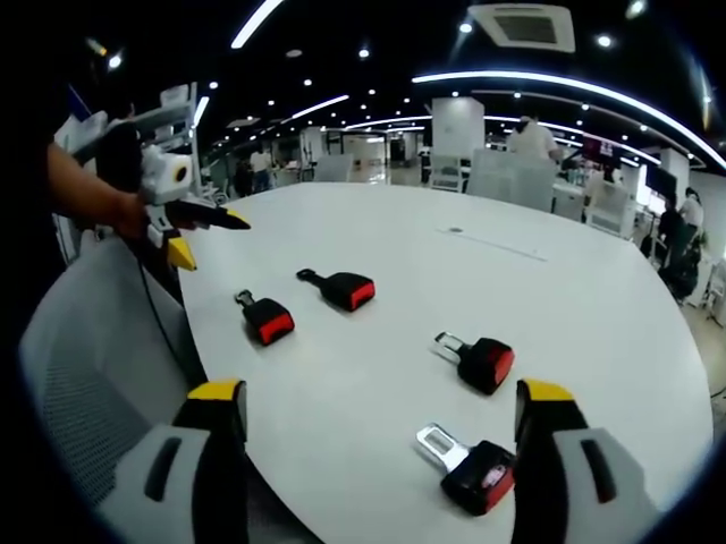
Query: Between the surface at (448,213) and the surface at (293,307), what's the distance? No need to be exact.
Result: Best guess: 0.62 meters.
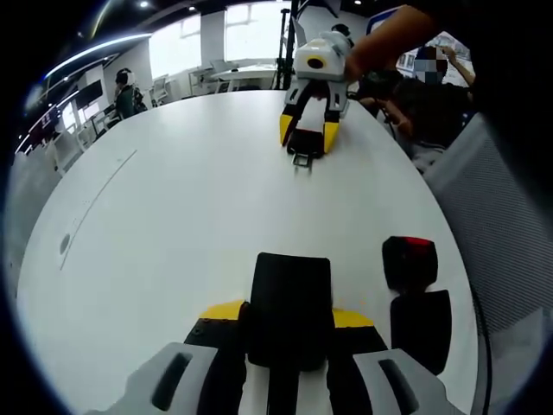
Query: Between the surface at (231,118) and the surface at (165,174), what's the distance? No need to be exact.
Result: Best guess: 0.21 meters.
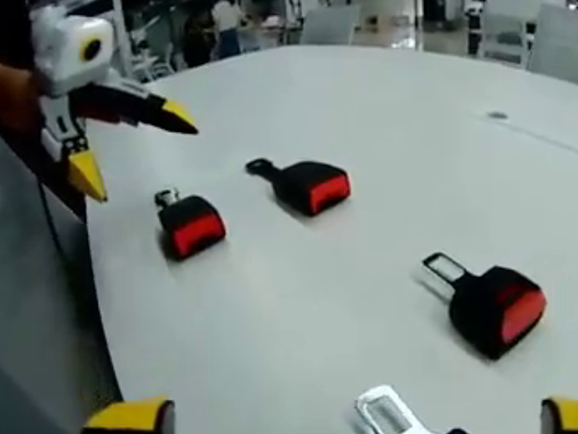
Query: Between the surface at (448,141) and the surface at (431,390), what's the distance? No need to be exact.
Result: Best guess: 0.36 meters.
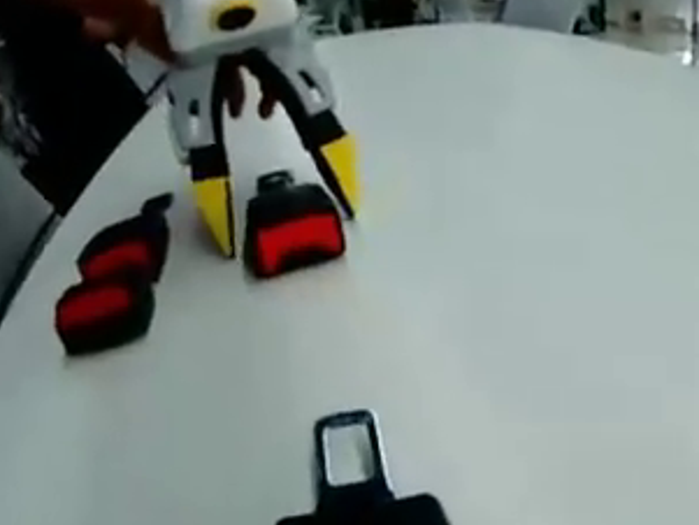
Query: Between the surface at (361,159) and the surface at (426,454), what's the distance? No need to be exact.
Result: Best guess: 0.30 meters.
